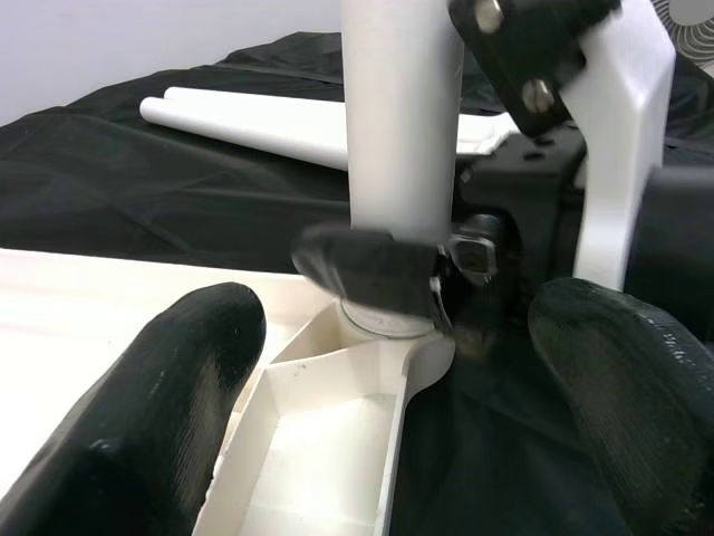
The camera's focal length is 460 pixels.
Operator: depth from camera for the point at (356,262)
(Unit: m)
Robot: 0.135 metres, roughly.
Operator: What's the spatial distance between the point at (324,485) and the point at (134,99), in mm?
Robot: It's about 423 millimetres.
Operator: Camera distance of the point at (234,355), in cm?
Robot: Maybe 8.3 centimetres.
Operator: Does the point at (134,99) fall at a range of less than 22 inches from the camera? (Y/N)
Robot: Y
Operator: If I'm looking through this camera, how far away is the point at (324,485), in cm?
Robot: Roughly 15.6 centimetres.
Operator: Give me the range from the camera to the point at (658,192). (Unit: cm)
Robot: Its depth is about 10.5 centimetres.
